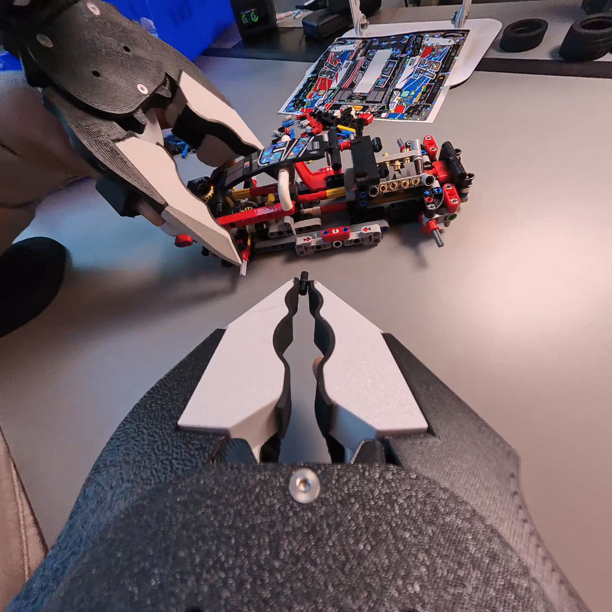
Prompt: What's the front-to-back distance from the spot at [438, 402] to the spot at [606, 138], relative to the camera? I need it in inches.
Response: about 6 inches

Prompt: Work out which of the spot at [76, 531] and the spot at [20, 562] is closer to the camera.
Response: the spot at [76, 531]

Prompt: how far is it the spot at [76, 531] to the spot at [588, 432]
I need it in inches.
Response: about 8 inches

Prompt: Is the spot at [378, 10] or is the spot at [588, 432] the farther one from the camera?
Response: the spot at [378, 10]

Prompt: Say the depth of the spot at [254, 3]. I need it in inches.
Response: about 19 inches

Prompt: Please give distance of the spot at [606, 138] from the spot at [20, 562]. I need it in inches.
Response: about 21 inches

